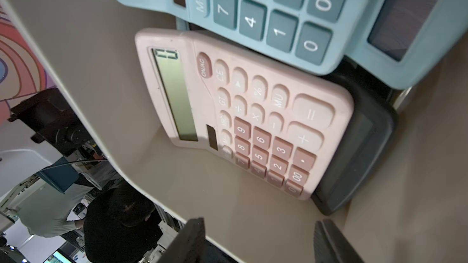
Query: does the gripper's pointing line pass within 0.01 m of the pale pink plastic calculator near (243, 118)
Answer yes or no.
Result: no
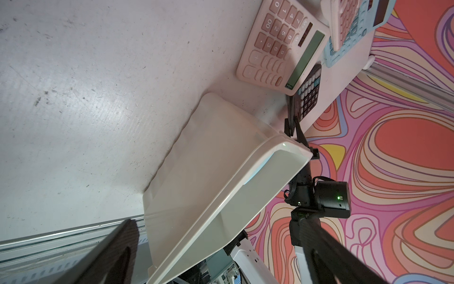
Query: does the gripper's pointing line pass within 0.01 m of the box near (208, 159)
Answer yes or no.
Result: no
